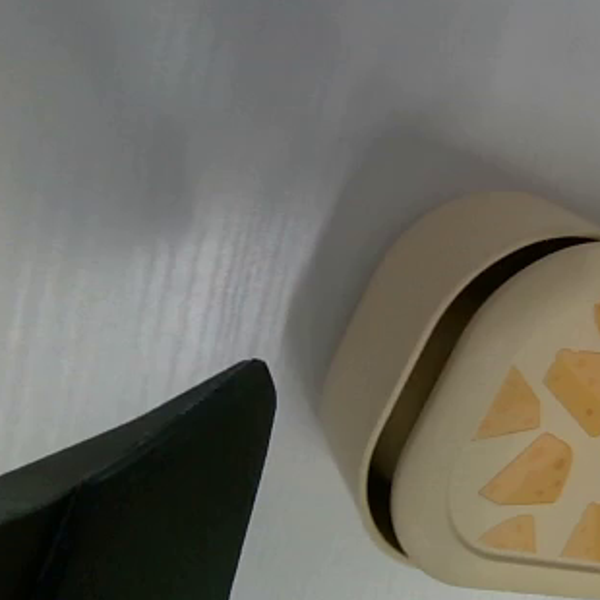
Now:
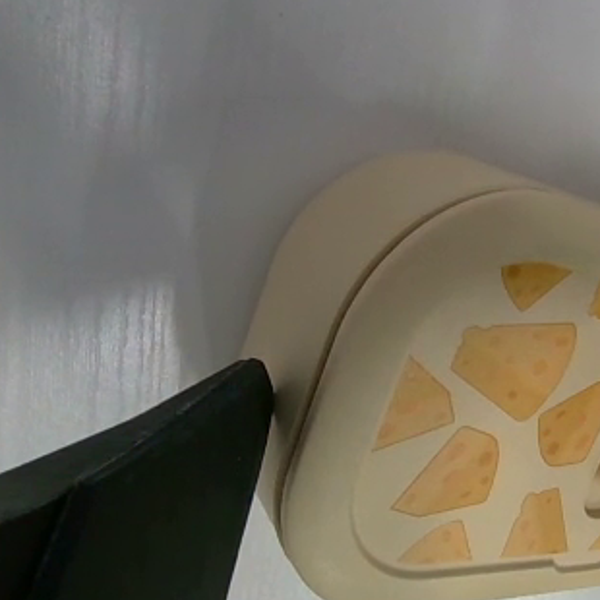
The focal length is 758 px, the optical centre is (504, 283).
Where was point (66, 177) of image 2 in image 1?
[185, 162]
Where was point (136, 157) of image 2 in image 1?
[243, 152]
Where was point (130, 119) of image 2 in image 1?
[243, 119]
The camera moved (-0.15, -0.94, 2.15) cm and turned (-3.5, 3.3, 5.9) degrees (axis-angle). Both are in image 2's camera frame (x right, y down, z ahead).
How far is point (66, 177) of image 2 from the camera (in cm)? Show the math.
In image 1: (185, 162)
Lens distortion: small
Corrected for the turn = (185, 162) rotated by (3.5, -3.3, -5.9) degrees = (115, 147)
Shift in x = 115 - 66 = 49 px
Pixels from centre = 115 - 504 = -389 px
Depth = (focal length * move right - pixels from centre * move ahead) / shift = (758 * (-0.15) - (-389) * 2.15) / 49 = (-113.7 - (-836.35)) / 49 = 722.65 / 49 = 14.7 cm
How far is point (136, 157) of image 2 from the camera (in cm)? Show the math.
In image 1: (243, 152)
Lens distortion: small
Corrected for the turn = (243, 152) rotated by (3.5, -3.3, -5.9) degrees = (175, 131)
Shift in x = 175 - 136 = 39 px
Pixels from centre = 175 - 504 = -329 px
Depth = (focal length * move right - pixels from centre * move ahead) / shift = (758 * (-0.15) - (-329) * 2.15) / 39 = (-113.7 - (-707.35)) / 39 = 593.65 / 39 = 15.2 cm
